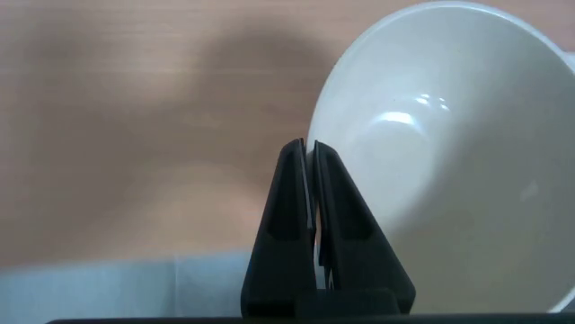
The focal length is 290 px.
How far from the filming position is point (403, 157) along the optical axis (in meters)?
0.17

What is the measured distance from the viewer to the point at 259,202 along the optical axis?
0.795 ft

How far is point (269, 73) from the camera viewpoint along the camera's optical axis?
27.8 centimetres

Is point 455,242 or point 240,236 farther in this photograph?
point 240,236

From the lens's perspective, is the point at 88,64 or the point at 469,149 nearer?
the point at 469,149

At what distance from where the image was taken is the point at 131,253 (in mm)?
225

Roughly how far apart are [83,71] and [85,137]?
0.07m

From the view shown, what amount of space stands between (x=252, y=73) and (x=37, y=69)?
7.45 inches

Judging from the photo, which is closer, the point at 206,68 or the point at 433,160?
the point at 433,160

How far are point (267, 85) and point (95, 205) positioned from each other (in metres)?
0.17

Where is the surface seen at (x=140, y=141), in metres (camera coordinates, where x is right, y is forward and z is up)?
(-0.123, 0.246, 0.020)

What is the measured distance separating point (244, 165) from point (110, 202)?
0.11 metres

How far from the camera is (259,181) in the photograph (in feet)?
0.81

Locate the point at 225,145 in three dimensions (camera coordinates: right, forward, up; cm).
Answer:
(-5.3, 25.3, 1.8)

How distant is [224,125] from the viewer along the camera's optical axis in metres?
0.26

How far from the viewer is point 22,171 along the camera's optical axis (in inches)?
9.06

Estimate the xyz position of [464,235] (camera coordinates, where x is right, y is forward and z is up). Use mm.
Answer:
(96, 157, -37)

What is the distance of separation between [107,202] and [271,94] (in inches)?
6.50

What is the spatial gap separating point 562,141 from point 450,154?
0.05m

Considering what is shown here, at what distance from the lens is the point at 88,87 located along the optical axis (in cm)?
25.6

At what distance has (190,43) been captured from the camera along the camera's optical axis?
0.28 metres
